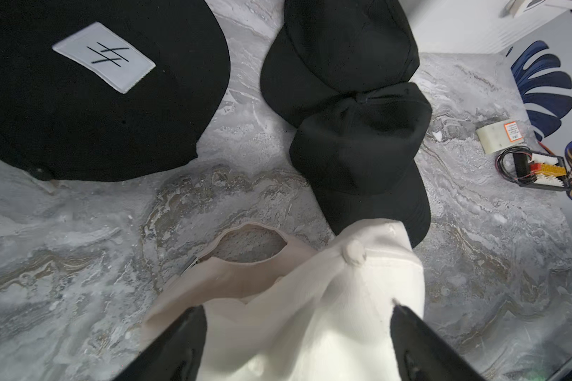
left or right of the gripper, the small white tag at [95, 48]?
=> left
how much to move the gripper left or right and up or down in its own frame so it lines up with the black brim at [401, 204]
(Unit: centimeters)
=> 14.0 centimeters to the right, 8.2 centimeters down
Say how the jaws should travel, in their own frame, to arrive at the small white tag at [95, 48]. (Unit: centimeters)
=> 15.8 centimeters to the left, 9.5 centimeters up, 14.8 centimeters forward
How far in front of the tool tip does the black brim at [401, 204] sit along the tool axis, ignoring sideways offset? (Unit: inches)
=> around 8.8 inches
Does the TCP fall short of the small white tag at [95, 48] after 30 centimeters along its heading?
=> no
